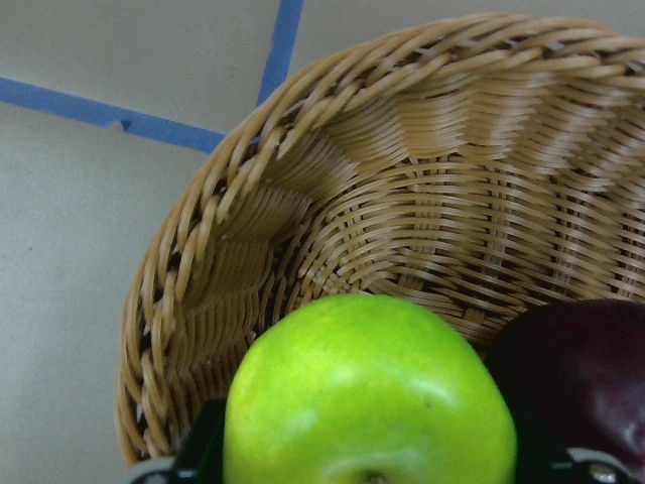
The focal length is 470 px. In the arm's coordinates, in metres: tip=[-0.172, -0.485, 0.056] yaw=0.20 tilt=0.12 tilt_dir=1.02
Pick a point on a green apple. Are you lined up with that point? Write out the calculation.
Green apple: at (369, 393)
Going straight down, the gripper lands at: (359, 410)
Error right in the image ≈ -0.004 m
Error up in the image ≈ 0.022 m
Image right, in the arm's axes = (cos(yaw), sin(yaw)) = (cos(0.20), sin(0.20)) = (0.980, 0.199)
Image up, in the arm's axes = (-sin(yaw), cos(yaw)) = (-0.199, 0.980)
Move = error right · image right + error up · image up = -0.004 · (0.980, 0.199) + 0.022 · (-0.199, 0.980) = (-0.008, 0.021) m
New position = tip + move = (-0.172, -0.485) + (-0.008, 0.021) = (-0.180, -0.464) m
Length of the move = √((-0.008)² + 0.021²) = 0.022 m
Lined up (within 0.02 m)? 0.022 ≥ 0.02, so no
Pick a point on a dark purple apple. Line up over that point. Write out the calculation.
Dark purple apple: at (574, 373)
Going straight down, the gripper lands at: (359, 410)
Error right in the image ≈ 0.070 m
Error up in the image ≈ 0.013 m
Image right, in the arm's axes = (cos(yaw), sin(yaw)) = (cos(0.20), sin(0.20)) = (0.980, 0.199)
Image up, in the arm's axes = (-sin(yaw), cos(yaw)) = (-0.199, 0.980)
Move = error right · image right + error up · image up = 0.070 · (0.980, 0.199) + 0.013 · (-0.199, 0.980) = (0.066, 0.027) m
New position = tip + move = (-0.172, -0.485) + (0.066, 0.027) = (-0.106, -0.458) m
Length of the move = √(0.066² + 0.027²) = 0.071 m
Already lined up (within 0.02 m)? 0.071 ≥ 0.02, so no
